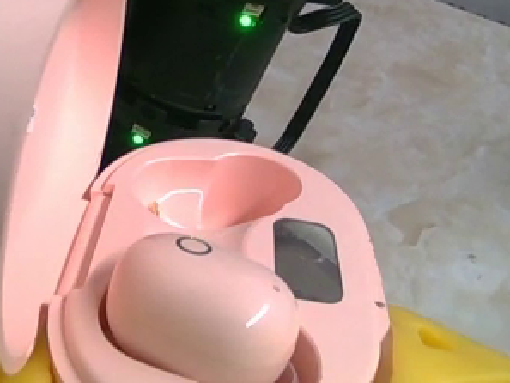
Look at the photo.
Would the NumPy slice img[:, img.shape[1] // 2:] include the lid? no
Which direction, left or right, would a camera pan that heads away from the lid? right
